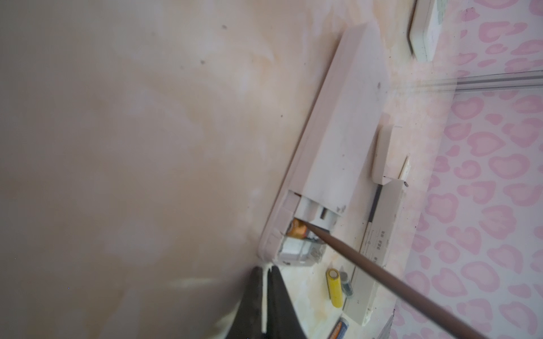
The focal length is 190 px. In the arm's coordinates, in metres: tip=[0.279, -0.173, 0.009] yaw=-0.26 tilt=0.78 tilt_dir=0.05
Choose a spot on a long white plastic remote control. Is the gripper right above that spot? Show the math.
Long white plastic remote control: pixel (338, 132)
Where the gripper would land: (256, 273)
Gap right in the image ≈ 0.038 m
Gap up in the image ≈ 0.066 m
Image right, in the arm's axes = (cos(yaw), sin(yaw)) = (cos(-0.26), sin(-0.26)) = (0.966, -0.257)
Image up, in the arm's axes = (-sin(yaw), cos(yaw)) = (0.257, 0.966)
Move = gap right × image right + gap up × image up = 0.038 × (0.966, -0.257) + 0.066 × (0.257, 0.966) = (0.054, 0.054) m
Target = tip + move = (0.279, -0.173) + (0.054, 0.054) = (0.333, -0.119) m
Length of the move = √(0.054² + 0.054²) = 0.076 m
Lined up (within 0.02 m)? 0.076 ≥ 0.02, so no
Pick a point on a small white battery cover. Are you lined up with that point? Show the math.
Small white battery cover: pixel (385, 152)
Where the gripper would land: (256, 273)
Gap right in the image ≈ 0.145 m
Gap up in the image ≈ 0.044 m
Image right, in the arm's axes = (cos(yaw), sin(yaw)) = (cos(-0.26), sin(-0.26)) = (0.966, -0.257)
Image up, in the arm's axes = (-sin(yaw), cos(yaw)) = (0.257, 0.966)
Move = gap right × image right + gap up × image up = 0.145 × (0.966, -0.257) + 0.044 × (0.257, 0.966) = (0.151, 0.005) m
Target = tip + move = (0.279, -0.173) + (0.151, 0.005) = (0.430, -0.168) m
Length of the move = √(0.151² + 0.005²) = 0.151 m
Lined up (within 0.02 m)? 0.151 ≥ 0.02, so no
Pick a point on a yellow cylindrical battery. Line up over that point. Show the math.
Yellow cylindrical battery: pixel (335, 289)
Where the gripper would land: (256, 273)
Gap right in the image ≈ 0.082 m
Gap up in the image ≈ -0.061 m
Image right, in the arm's axes = (cos(yaw), sin(yaw)) = (cos(-0.26), sin(-0.26)) = (0.966, -0.257)
Image up, in the arm's axes = (-sin(yaw), cos(yaw)) = (0.257, 0.966)
Move = gap right × image right + gap up × image up = 0.082 × (0.966, -0.257) + (-0.061) × (0.257, 0.966) = (0.064, -0.080) m
Target = tip + move = (0.279, -0.173) + (0.064, -0.080) = (0.343, -0.253) m
Length of the move = √(0.064² + (-0.080)²) = 0.102 m
Lined up to begin with (within 0.02 m)? 0.102 ≥ 0.02, so no
